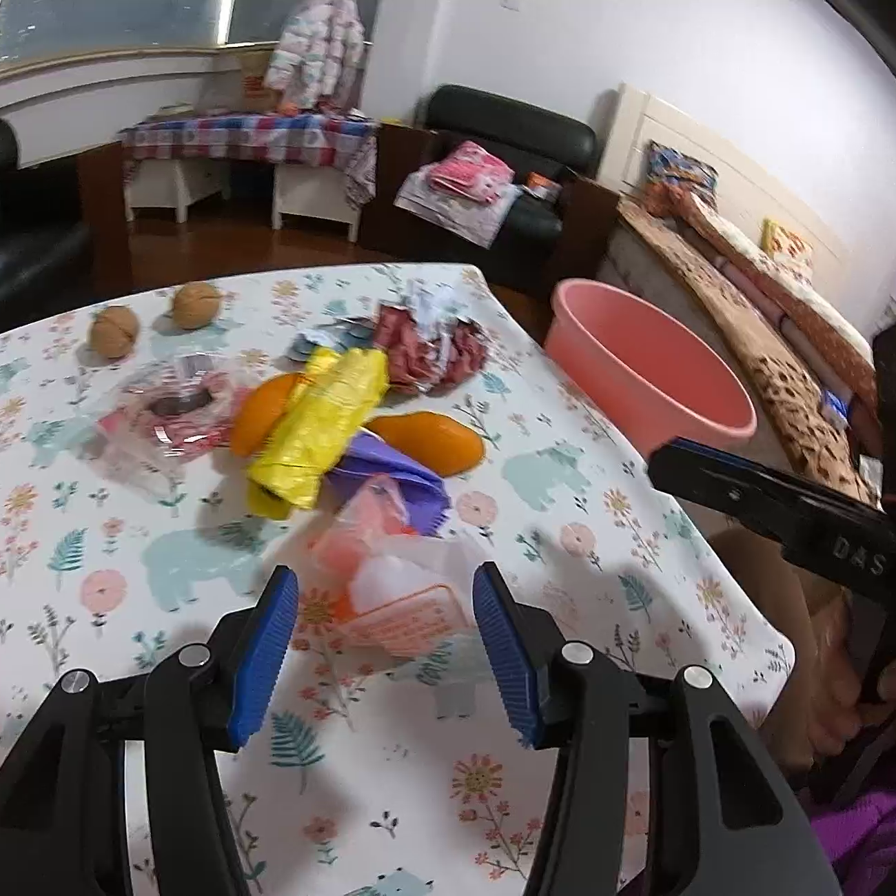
Operator: Edge to edge, how wide is the yellow wrapper at pixel (313, 433)? I need it in centimetres.
Robot: 3.0 centimeters.
Operator: How far off is the yellow wrapper at pixel (313, 433) from the patterned cover at pixel (134, 564)? I need it in centimetres.
Robot: 9.9 centimeters.
Operator: Give me the range from the camera to the yellow wrapper at pixel (313, 433). I need it in centimetres.
Robot: 16.8 centimeters.
